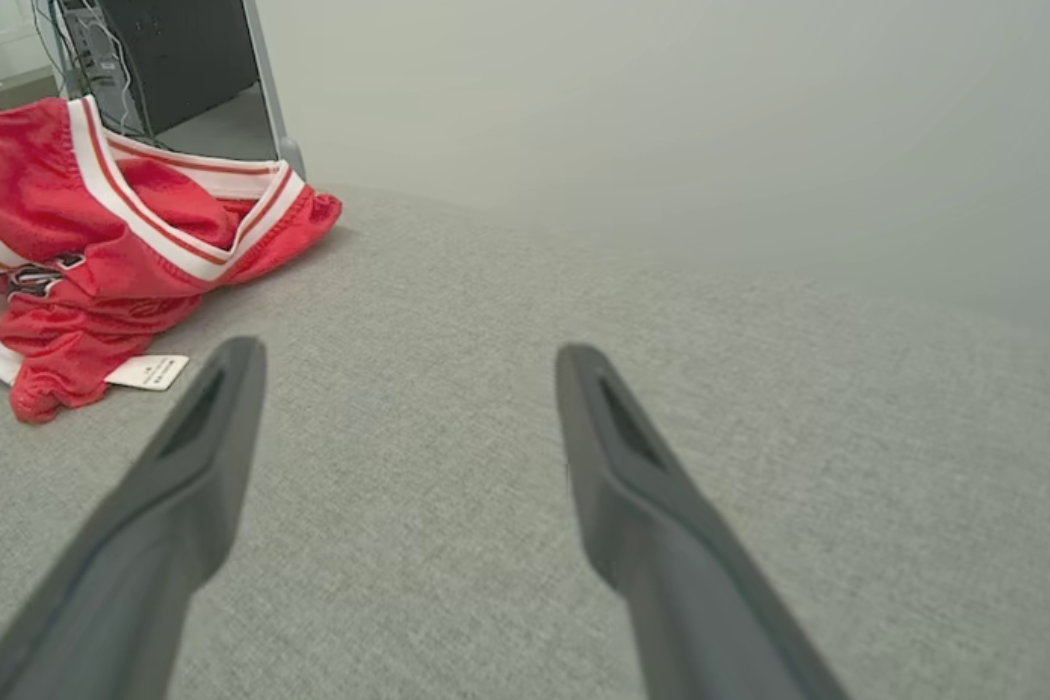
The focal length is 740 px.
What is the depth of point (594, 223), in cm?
78.7
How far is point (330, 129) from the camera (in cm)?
104.0
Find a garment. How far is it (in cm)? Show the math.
Pixel: (76, 242)
Edges: (0, 112), (159, 335)
Apparent span = √((159 - 0)² + (335 - 112)²) = 274 px
Real span ≈ 12.5 cm
Distance from the camera = focal length · real span / apparent span = 740 · 12.5 / 274 = 33.8 cm
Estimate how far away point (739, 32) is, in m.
0.596
